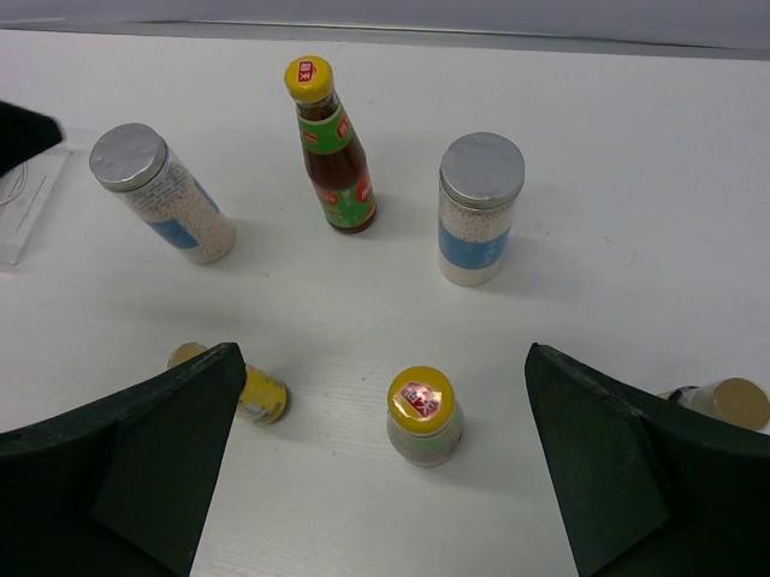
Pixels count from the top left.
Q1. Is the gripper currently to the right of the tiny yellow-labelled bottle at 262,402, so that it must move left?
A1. Yes.

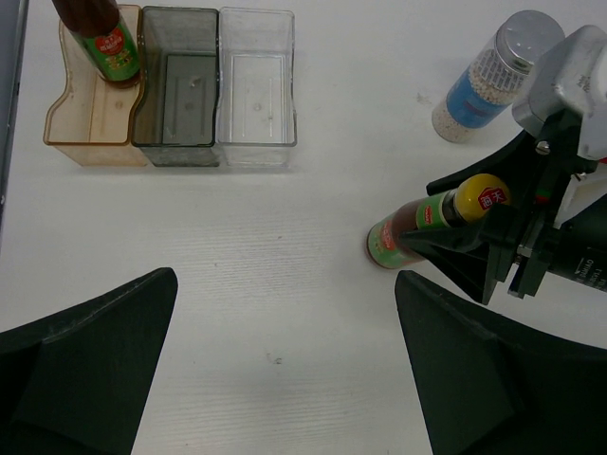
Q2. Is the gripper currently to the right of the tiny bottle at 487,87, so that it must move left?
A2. No.

